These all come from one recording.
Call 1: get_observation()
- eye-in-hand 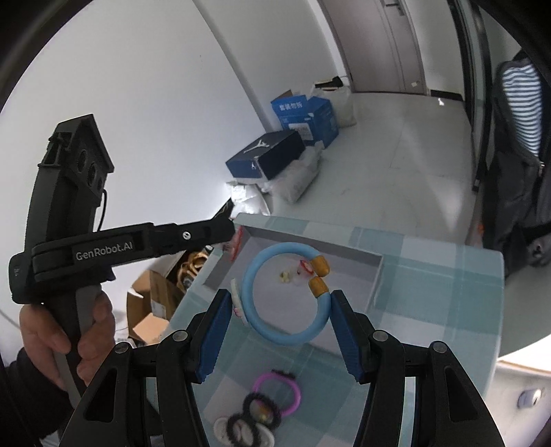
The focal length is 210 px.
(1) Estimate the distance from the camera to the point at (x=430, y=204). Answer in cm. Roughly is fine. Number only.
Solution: 73
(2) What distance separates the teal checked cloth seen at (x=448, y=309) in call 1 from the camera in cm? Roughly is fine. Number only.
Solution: 17
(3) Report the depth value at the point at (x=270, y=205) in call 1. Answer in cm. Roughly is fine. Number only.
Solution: 108
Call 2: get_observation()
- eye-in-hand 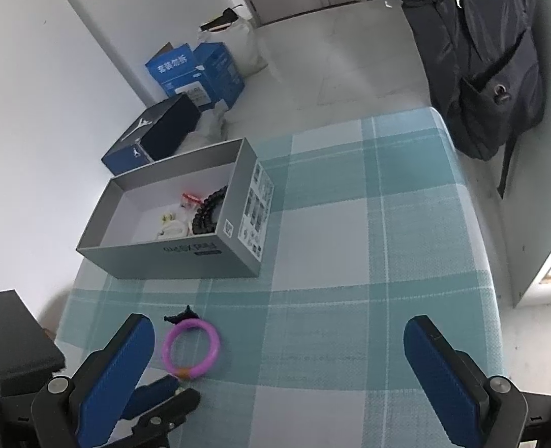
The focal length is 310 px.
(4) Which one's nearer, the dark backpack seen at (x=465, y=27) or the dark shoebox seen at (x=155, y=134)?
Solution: dark backpack
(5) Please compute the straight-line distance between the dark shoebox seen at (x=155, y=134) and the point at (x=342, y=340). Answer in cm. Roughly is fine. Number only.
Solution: 100
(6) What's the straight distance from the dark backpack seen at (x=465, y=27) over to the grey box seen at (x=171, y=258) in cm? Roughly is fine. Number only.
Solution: 40
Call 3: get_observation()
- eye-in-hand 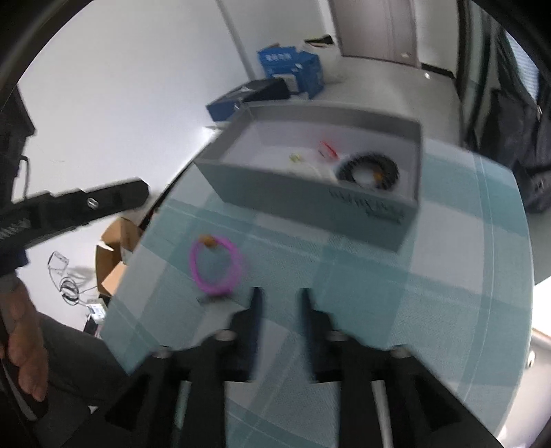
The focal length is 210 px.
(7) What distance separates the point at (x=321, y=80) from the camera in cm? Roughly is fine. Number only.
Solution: 108
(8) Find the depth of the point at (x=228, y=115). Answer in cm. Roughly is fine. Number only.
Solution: 85
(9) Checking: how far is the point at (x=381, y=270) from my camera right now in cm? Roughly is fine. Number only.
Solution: 15
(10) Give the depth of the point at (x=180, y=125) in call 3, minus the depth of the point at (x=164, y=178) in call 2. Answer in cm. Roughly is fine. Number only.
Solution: 51
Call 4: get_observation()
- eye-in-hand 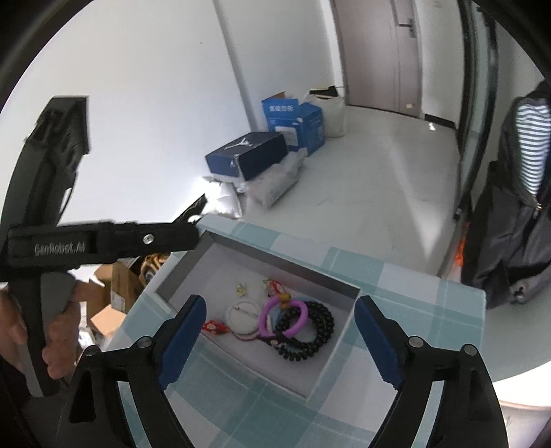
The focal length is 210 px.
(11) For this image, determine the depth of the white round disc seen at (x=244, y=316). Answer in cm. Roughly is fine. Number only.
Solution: 22
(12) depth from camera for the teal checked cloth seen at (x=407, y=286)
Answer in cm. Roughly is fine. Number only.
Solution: 21
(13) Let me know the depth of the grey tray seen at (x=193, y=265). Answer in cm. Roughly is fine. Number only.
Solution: 23
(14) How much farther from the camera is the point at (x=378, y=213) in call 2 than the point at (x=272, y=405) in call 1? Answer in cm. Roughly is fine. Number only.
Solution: 7
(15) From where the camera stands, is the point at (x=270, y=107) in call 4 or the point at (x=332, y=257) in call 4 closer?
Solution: point at (x=332, y=257) in call 4
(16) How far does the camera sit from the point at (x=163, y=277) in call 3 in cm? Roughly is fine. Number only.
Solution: 20
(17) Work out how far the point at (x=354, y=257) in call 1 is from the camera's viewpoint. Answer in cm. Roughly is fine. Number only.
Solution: 21
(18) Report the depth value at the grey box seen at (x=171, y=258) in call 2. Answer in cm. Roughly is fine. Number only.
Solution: 24
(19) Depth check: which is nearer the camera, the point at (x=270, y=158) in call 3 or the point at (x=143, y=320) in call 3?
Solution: point at (x=143, y=320) in call 3
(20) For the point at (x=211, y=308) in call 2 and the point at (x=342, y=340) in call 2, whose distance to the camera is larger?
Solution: point at (x=211, y=308) in call 2
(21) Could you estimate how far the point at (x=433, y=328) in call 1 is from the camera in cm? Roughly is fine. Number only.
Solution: 16
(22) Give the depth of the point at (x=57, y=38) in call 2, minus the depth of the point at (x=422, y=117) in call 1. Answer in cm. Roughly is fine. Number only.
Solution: -32
